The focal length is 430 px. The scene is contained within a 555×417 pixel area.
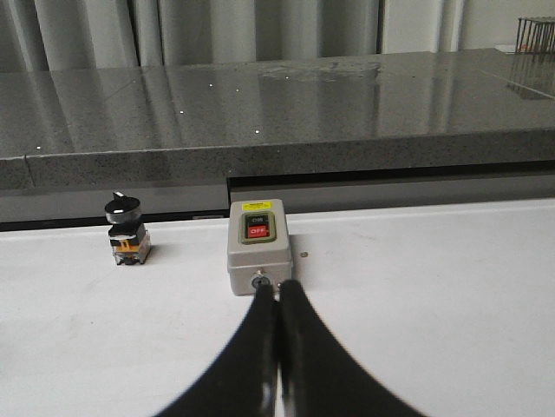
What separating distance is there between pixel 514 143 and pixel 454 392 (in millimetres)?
324

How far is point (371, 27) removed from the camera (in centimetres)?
102.9

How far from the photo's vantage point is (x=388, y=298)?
0.392m

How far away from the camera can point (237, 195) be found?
529 millimetres

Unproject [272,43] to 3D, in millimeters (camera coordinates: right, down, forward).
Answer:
(-5, -400, 1113)

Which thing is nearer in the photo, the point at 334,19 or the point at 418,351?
the point at 418,351

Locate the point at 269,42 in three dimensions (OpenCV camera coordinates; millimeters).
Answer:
(-14, -402, 1104)

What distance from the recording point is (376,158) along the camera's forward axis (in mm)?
507

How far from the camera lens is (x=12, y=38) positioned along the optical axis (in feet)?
3.454

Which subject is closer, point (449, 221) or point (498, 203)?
point (449, 221)

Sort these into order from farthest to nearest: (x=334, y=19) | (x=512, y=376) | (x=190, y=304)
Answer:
(x=334, y=19), (x=190, y=304), (x=512, y=376)

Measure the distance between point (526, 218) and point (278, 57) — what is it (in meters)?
0.797

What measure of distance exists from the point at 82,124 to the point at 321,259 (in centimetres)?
38.8

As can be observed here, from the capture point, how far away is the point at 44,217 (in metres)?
0.529

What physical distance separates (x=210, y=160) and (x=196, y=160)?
16mm

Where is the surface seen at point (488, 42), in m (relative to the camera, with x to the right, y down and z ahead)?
(0.509, -0.371, 1.025)

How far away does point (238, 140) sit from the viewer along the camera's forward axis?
51.4 centimetres

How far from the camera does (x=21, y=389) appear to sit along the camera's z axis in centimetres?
31.9

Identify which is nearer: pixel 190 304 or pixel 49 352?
pixel 49 352

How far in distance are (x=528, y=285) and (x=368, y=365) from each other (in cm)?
18.8

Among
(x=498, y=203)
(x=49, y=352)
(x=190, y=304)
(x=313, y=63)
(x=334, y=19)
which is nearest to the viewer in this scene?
(x=49, y=352)

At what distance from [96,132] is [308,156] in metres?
0.281

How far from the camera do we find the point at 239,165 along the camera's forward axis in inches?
19.88
